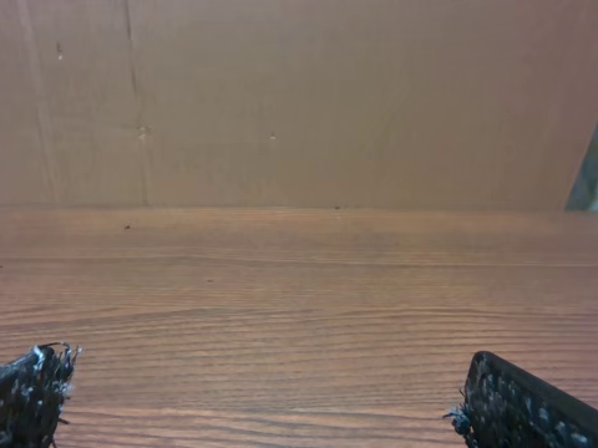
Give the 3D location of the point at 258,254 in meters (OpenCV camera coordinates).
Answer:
(-0.051, 0.038, 0.500)

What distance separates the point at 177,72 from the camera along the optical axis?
0.545 meters

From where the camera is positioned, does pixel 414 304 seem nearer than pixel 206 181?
Yes

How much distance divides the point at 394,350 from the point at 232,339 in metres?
0.144

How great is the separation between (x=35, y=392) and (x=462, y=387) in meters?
0.324

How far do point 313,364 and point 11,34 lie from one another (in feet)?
1.862

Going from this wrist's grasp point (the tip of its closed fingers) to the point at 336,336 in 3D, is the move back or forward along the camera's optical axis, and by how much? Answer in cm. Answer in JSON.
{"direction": "forward", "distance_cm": 27.8}

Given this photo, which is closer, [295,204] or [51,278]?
[51,278]

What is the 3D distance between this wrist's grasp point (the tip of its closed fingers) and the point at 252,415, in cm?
22.6

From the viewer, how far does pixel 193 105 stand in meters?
0.565

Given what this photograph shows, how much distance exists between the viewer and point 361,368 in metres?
0.338

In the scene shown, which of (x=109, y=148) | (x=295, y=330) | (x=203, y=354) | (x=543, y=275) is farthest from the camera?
(x=109, y=148)

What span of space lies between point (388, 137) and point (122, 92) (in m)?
0.386

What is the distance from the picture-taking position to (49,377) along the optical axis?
0.262 feet

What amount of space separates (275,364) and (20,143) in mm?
513

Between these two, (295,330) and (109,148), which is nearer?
(295,330)

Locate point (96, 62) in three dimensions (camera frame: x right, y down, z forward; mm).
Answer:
(-277, -221, 532)

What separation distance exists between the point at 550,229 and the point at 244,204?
44.4cm

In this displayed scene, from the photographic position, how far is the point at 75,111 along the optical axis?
55.6 centimetres

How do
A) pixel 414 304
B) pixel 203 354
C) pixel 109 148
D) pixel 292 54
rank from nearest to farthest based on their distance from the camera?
1. pixel 203 354
2. pixel 414 304
3. pixel 292 54
4. pixel 109 148

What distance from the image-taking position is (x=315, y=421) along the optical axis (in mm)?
292

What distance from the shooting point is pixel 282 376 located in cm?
32.7

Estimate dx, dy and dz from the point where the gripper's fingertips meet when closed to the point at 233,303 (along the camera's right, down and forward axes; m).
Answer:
(-0.061, 0.046, 0.315)

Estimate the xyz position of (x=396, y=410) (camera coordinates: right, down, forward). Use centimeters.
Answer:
(7.2, 13.8, 30.5)

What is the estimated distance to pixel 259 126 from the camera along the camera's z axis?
1.912 ft

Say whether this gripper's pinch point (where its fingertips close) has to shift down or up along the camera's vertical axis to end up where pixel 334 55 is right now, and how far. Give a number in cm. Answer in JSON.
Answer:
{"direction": "up", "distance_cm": 26.3}

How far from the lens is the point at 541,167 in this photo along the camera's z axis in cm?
63.8
